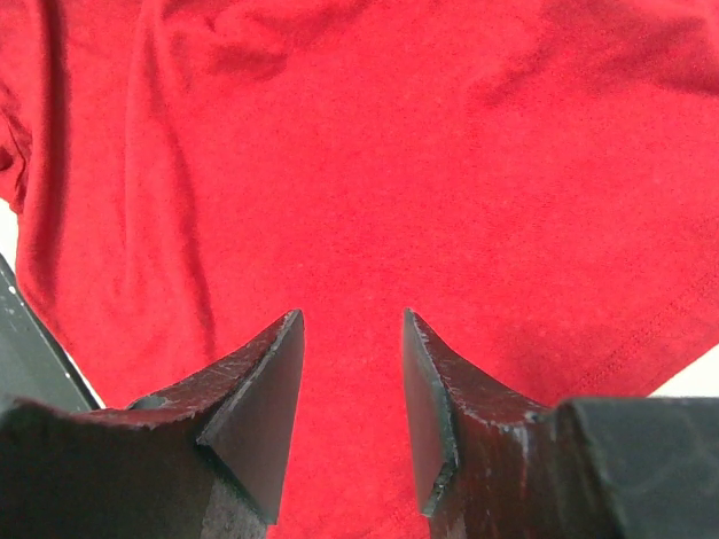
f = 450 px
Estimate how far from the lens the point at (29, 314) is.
35.0 centimetres
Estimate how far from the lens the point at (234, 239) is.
30.4 centimetres
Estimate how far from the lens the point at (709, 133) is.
24.1 centimetres
